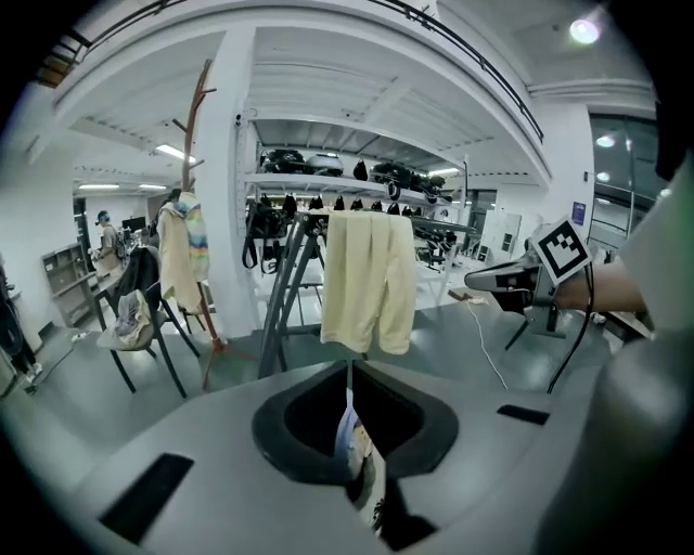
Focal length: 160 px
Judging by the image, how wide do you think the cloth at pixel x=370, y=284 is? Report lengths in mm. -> 251 mm
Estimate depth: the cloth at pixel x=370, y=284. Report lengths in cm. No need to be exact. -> 44 cm
